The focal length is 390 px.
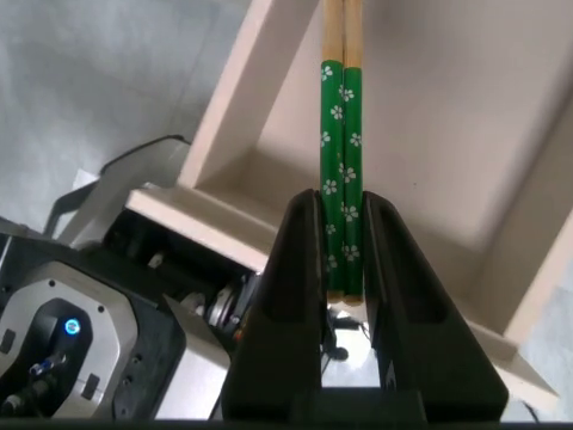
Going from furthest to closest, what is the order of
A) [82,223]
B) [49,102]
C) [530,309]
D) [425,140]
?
[49,102], [82,223], [425,140], [530,309]

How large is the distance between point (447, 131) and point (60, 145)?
0.902m

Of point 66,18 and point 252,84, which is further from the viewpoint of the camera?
point 66,18

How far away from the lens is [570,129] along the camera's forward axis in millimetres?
388

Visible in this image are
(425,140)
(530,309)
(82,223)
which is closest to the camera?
(530,309)

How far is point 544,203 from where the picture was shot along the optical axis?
372mm

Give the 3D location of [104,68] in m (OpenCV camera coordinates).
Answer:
(-0.419, -0.338, 0.929)

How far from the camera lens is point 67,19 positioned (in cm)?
93.5

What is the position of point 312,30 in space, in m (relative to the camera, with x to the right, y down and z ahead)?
(0.031, -0.222, 0.469)

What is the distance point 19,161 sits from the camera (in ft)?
3.323

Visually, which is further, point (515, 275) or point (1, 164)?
point (1, 164)

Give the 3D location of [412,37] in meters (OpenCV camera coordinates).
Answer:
(0.149, -0.210, 0.454)

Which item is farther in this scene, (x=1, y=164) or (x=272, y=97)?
(x=1, y=164)

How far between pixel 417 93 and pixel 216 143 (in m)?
0.250

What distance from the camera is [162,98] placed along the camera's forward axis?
0.904 meters

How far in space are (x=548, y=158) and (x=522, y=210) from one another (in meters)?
0.063

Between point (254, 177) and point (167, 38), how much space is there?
562 millimetres

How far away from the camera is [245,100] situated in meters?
0.399

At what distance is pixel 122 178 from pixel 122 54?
0.371m

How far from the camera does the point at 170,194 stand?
0.375m

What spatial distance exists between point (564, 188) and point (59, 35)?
3.489 ft

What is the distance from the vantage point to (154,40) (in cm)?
89.4

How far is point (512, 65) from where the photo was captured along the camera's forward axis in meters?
0.435
